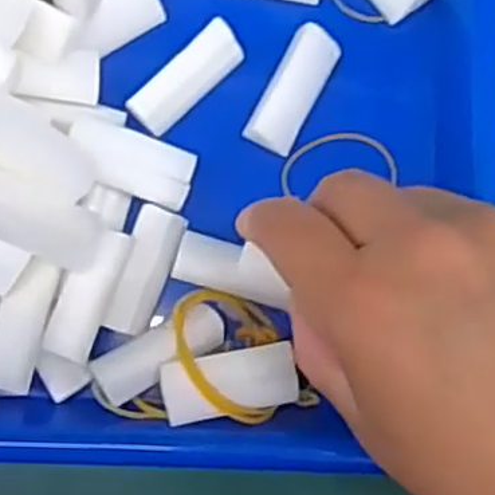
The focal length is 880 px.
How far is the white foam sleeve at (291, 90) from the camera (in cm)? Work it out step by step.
Opposite edges: (325, 31), (262, 148)
Actual size ≈ 4.9 cm
Size in the image = √((325 − 262)² + (148 − 31)²) = 133 px
Depth = focal length × actual size ÷ size in the image = 880 × 4.9 ÷ 133 = 32.4 cm
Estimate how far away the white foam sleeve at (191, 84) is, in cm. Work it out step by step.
Opposite edges: (140, 123), (233, 34)
Actual size ≈ 4.8 cm
Size in the image = √((233 − 140)² + (123 − 34)²) = 129 px
Depth = focal length × actual size ÷ size in the image = 880 × 4.8 ÷ 129 = 32.7 cm
